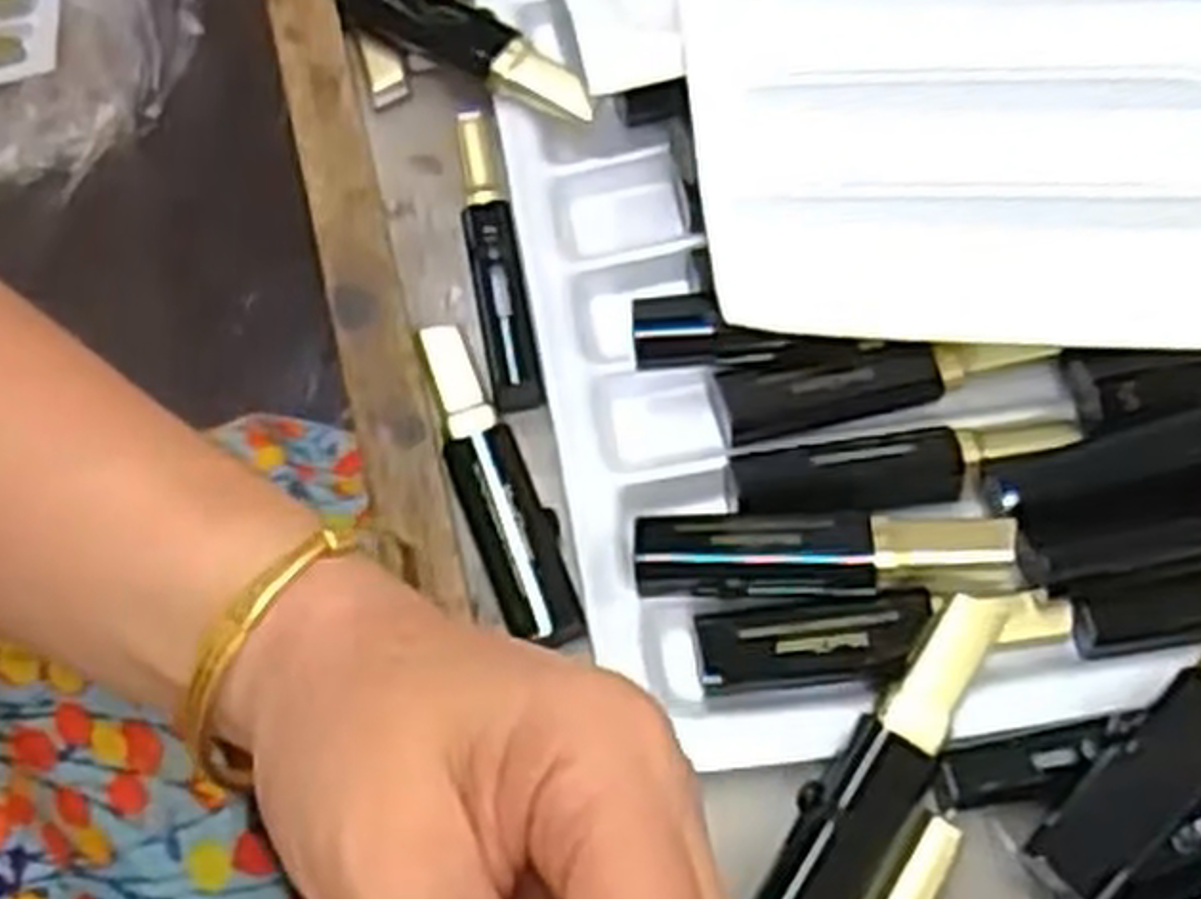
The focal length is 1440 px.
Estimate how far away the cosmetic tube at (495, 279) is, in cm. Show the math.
Opposite edges: (465, 111), (520, 411)
Actual size ≈ 8.0 cm
Apparent size = √((520 − 465)² + (411 − 111)²) = 305 px
Depth = focal length × actual size / apparent size = 1440 × 8.0 / 305 = 37.8 cm
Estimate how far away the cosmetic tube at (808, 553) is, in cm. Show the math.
Opposite edges: (632, 557), (1022, 550)
Actual size ≈ 8.8 cm
Apparent size = √((1022 − 632)² + (557 − 550)²) = 390 px
Depth = focal length × actual size / apparent size = 1440 × 8.8 / 390 = 32.5 cm
